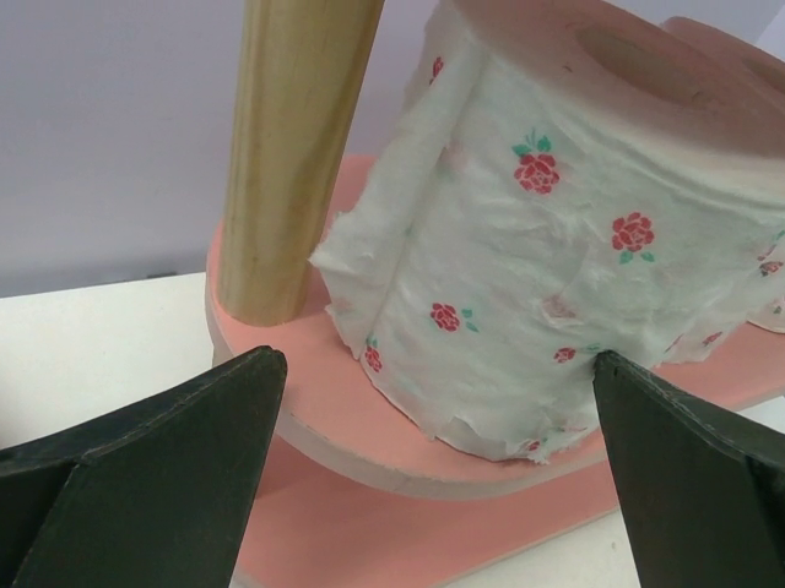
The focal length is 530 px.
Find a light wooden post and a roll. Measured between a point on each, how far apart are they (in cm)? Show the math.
Light wooden post: at (307, 42), depth ≈ 11.6 cm
Roll: at (593, 178), depth ≈ 10.3 cm
Gap in the image plane ≈ 6.8 cm
Depth gap = 11.6 − 10.3 = 1.3 cm
Distance = √(gap in the image plane² + depth gap²) = √(6.8² + 1.3²) = 6.9 cm
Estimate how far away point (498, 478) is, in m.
0.17
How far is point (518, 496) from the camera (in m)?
0.36
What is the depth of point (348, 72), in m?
0.12
